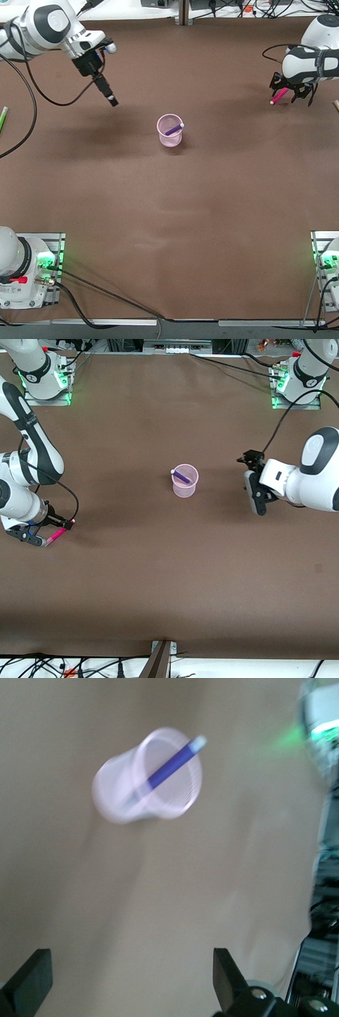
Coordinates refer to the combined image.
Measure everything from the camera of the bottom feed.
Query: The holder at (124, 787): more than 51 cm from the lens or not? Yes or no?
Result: No
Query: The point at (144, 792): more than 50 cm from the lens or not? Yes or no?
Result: No
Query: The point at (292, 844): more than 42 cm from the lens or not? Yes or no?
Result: Yes
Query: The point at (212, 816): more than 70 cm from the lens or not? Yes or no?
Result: No
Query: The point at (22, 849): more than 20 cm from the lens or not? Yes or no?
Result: Yes
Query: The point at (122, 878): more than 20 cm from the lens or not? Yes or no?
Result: Yes
